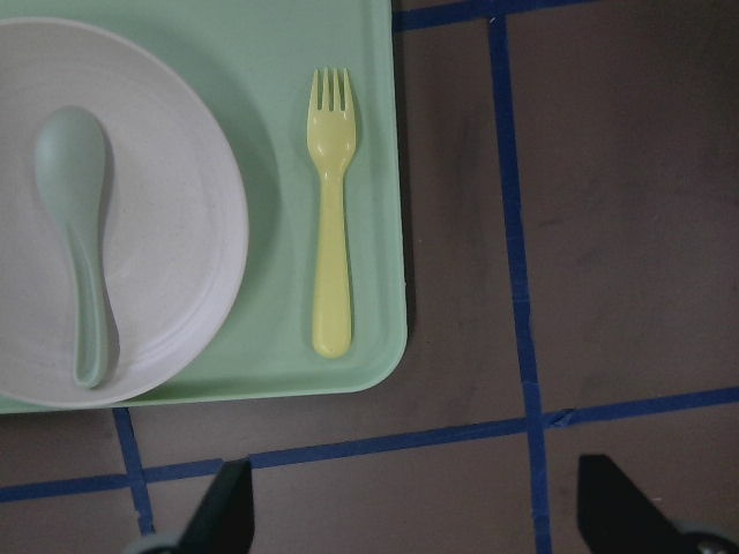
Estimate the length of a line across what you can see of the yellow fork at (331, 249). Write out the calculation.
True size ≈ 15.8 cm
Endpoints: (331, 69), (331, 357)
Apparent size = 357 - 69 = 288 px
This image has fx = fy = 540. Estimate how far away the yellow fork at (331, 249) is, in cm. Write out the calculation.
Depth = focal length · true size / apparent size = 540 · 15.8 / 288 = 29.6 cm
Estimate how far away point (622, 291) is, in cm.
31.2
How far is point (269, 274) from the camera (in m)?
0.306
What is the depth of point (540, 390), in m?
0.323
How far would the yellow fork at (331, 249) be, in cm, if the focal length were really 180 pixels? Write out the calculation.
Depth = focal length · true size / apparent size = 180 · 15.8 / 288 = 9.9 cm
